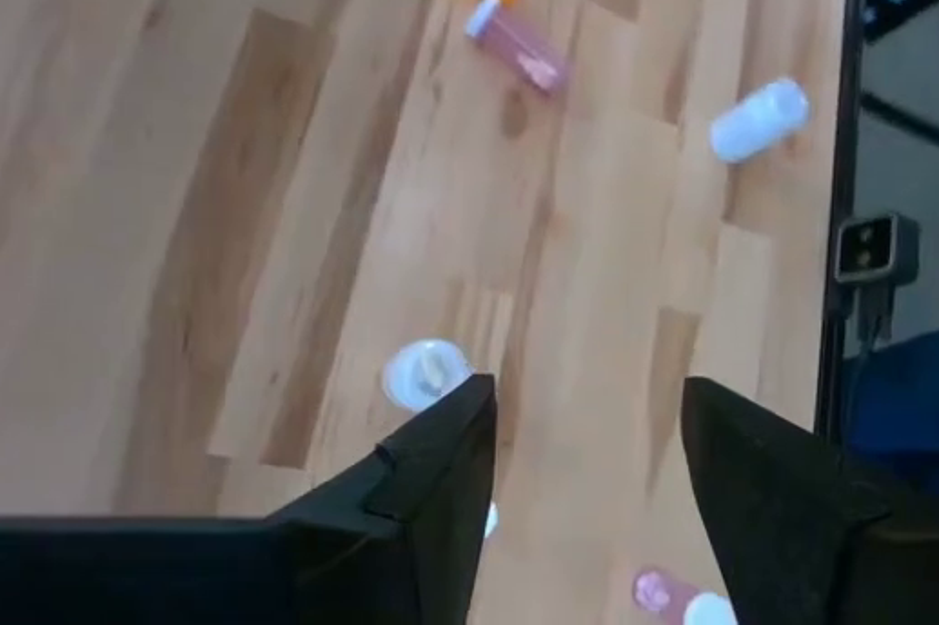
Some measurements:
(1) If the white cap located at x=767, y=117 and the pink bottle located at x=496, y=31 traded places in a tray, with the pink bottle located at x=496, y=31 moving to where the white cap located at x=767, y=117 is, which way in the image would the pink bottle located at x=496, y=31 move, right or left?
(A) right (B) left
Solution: A
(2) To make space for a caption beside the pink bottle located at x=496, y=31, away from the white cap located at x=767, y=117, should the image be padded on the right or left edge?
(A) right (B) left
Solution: B
